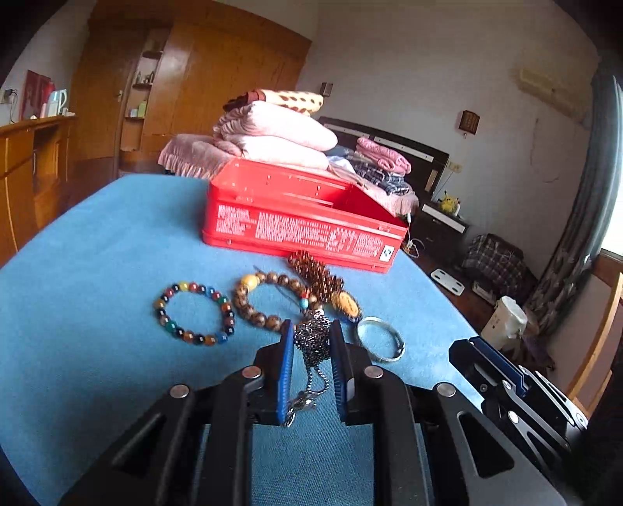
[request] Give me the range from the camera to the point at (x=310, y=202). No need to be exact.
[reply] 48 cm.
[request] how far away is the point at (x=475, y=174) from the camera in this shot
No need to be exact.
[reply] 192 cm.
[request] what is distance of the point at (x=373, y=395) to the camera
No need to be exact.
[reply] 7 cm.
